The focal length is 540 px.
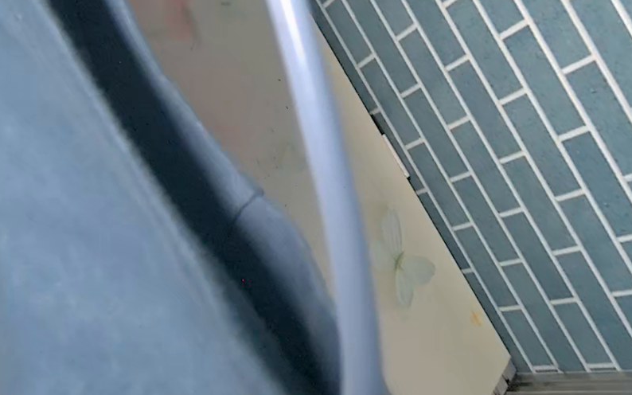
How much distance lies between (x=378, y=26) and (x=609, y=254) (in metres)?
0.37

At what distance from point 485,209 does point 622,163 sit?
0.18 metres

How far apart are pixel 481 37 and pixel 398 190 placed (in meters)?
0.24

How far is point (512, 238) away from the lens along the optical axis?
0.71 metres

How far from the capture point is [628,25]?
496mm

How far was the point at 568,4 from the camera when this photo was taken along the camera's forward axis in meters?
0.52

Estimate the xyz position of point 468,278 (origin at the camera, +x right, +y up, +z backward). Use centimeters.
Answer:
(22.0, -10.3, -79.3)

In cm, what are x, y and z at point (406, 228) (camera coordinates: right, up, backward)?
(12.5, -3.6, -74.9)

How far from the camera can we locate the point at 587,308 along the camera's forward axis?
2.262 ft

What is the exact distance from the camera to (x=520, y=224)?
27.11 inches

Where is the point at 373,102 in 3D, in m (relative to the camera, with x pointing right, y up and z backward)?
(0.083, 0.127, -0.747)

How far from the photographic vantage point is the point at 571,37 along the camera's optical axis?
1.750ft

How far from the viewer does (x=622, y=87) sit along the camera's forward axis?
1.733 ft

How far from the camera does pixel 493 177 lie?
682 mm

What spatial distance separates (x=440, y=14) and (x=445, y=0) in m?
0.02

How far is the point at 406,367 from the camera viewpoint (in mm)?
697
